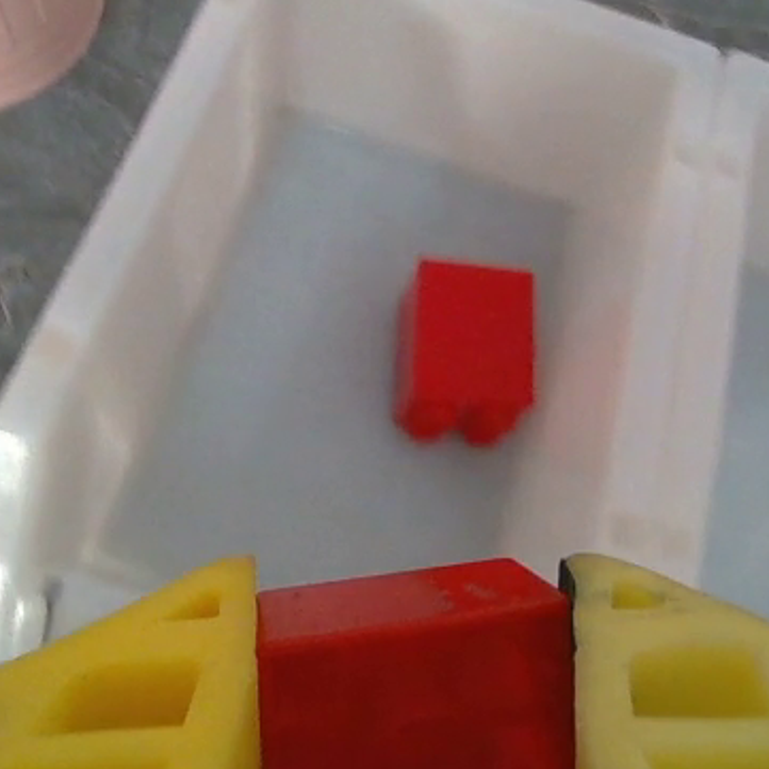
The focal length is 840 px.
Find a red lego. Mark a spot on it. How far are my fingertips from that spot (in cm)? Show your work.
Where the fingertips would meet: pixel (430, 606), depth ≈ 9.4 cm
Red lego: pixel (418, 686), depth ≈ 7.2 cm
Ahead = object depth - fingertip depth = 7.2 - 9.4 = -2.2 cm
Right of the fingertips ≈ -0.1 cm
Down from the fingertips ≈ -0.1 cm
Straight-line distance = sqrt(ahead^2 + right^2 + down^2) = sqrt((-2.2)^2 + (-0.1)^2 + (-0.1)^2) = 2.2 cm
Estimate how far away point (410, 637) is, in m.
0.071
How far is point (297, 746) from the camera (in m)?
0.063
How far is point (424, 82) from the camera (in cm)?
23.5
